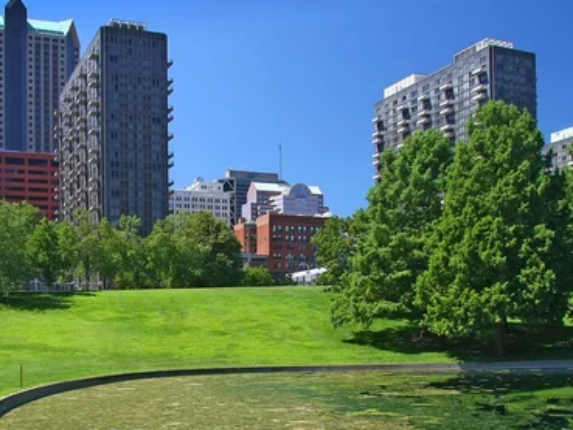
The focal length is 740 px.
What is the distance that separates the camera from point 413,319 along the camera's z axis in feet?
163

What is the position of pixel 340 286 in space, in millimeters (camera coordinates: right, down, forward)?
(3926, 5216, 53971)

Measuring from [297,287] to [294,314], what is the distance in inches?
637

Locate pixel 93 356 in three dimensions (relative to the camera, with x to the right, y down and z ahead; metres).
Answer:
(-11.43, 8.40, 42.76)

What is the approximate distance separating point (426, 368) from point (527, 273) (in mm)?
8014

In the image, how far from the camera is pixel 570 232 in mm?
47987

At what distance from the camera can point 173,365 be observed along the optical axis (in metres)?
39.4

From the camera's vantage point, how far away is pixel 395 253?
4983 centimetres

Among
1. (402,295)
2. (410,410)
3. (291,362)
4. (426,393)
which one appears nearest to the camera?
(410,410)

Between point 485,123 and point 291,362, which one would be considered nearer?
point 291,362

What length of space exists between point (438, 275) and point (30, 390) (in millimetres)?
26425

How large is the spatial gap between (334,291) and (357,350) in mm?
7334

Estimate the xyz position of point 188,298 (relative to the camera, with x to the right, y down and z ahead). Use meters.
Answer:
(-8.89, 7.64, 66.36)

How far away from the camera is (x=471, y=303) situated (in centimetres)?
4237

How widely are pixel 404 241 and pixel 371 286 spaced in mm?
3683

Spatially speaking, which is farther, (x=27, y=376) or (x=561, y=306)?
(x=561, y=306)

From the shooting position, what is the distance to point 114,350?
4550 centimetres

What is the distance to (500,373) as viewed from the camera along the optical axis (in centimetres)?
3903

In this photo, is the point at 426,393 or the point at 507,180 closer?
the point at 426,393

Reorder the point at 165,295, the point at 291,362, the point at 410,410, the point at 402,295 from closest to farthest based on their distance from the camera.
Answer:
1. the point at 410,410
2. the point at 291,362
3. the point at 402,295
4. the point at 165,295

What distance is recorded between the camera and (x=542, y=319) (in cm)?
4595

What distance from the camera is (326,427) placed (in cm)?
1958

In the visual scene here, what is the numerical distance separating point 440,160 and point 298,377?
2427 centimetres
